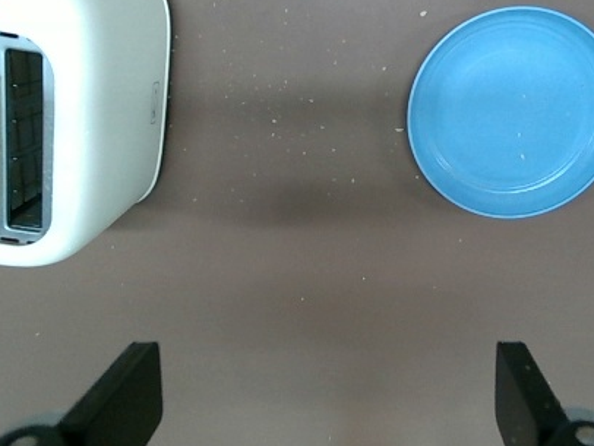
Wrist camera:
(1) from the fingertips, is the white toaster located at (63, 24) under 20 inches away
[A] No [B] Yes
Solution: B
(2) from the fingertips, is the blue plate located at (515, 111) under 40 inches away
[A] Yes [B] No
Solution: A
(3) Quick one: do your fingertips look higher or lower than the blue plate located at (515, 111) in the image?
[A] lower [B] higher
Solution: A
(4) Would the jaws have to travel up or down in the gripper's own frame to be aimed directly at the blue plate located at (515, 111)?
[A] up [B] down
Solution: A
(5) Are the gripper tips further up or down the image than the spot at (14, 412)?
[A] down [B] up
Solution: B
